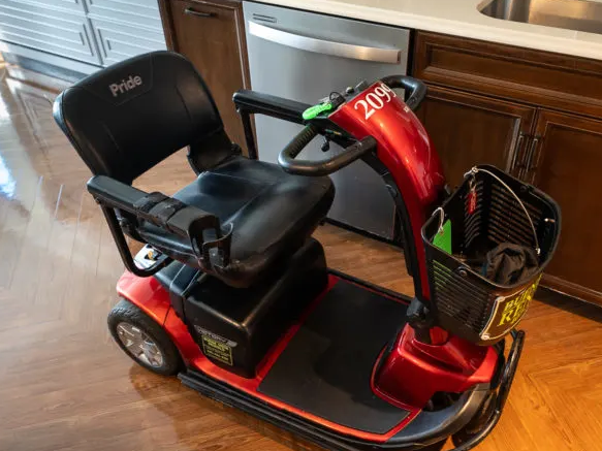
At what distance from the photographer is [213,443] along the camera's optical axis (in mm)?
1476

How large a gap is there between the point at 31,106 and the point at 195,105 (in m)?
2.10

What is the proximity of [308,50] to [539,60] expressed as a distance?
0.70 m

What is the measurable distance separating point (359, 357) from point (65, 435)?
854mm

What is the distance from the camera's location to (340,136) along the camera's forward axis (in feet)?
3.79

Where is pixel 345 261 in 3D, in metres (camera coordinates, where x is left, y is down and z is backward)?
(-0.17, 0.14, -2.02)

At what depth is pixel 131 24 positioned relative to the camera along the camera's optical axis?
2789 millimetres

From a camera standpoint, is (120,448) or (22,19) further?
(22,19)

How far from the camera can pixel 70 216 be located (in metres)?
2.33

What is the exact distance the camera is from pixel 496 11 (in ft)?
5.80

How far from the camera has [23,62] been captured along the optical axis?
3566 millimetres

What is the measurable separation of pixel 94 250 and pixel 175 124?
2.99 ft

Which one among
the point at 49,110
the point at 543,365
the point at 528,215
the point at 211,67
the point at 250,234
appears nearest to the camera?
the point at 528,215

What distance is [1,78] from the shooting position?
3.45 m

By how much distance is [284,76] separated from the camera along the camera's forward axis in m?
1.84

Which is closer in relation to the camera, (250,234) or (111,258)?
(250,234)

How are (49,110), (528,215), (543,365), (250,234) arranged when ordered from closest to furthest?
1. (528,215)
2. (250,234)
3. (543,365)
4. (49,110)

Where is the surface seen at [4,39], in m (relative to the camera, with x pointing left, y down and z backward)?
(1.84, -1.16, -3.49)

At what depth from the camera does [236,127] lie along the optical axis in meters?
2.22

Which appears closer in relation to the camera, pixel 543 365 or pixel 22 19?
pixel 543 365

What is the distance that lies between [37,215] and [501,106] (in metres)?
1.92

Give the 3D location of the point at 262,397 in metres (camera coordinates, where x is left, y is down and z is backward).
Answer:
(0.10, 0.47, -1.44)

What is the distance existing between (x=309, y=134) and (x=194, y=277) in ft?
1.82
